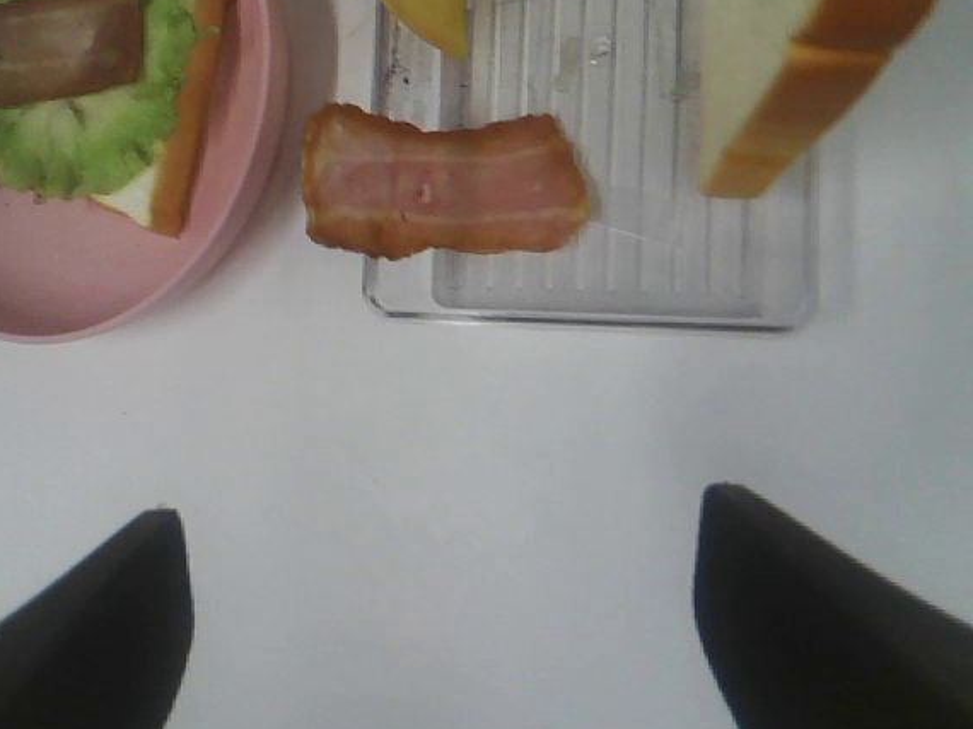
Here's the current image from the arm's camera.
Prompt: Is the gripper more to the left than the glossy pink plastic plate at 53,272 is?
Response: No

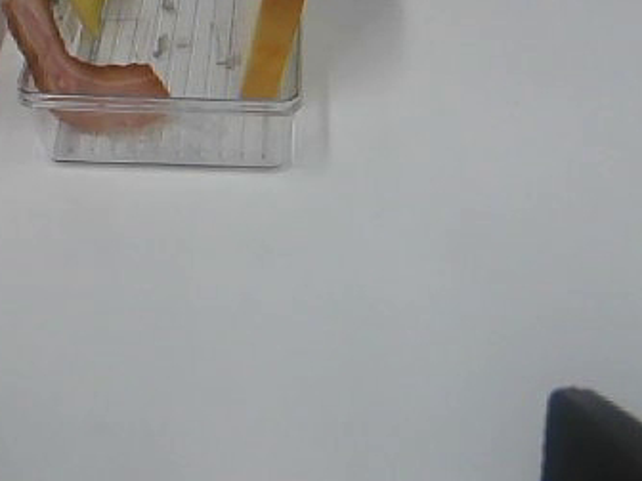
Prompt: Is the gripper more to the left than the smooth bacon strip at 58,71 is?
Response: No

